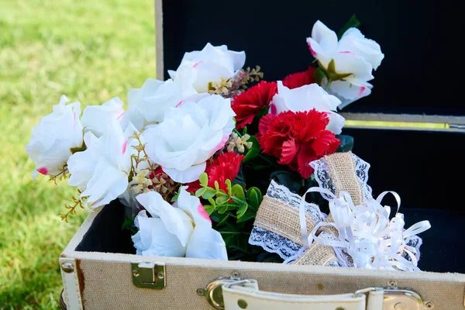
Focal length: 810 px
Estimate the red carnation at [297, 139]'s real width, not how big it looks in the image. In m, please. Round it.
0.08
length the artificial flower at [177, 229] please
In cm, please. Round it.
9
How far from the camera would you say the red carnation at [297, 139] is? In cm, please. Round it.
82
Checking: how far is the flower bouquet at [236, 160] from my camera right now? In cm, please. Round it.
80
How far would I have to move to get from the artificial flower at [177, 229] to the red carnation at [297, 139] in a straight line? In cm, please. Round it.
16
